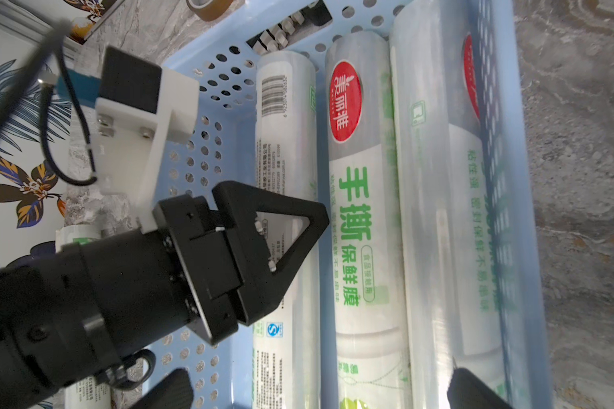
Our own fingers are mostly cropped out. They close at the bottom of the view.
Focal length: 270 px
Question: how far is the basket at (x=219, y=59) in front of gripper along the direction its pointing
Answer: 7.7 in

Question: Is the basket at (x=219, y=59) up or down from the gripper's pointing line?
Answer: Up

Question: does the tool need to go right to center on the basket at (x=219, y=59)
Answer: No

